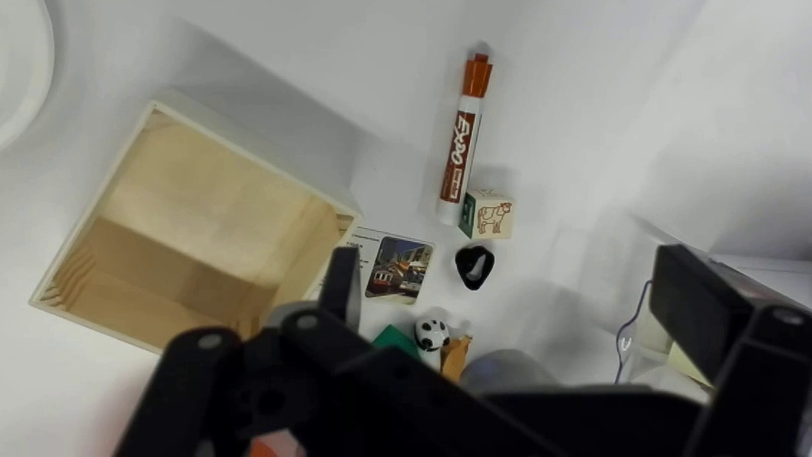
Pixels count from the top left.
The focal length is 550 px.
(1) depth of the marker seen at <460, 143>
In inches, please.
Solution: 15
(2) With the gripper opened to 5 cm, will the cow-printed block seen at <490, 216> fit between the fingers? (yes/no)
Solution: yes
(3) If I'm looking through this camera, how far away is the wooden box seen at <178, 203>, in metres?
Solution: 0.36
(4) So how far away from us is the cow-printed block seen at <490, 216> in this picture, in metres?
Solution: 0.39
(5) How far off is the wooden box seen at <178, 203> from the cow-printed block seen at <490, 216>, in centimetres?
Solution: 21
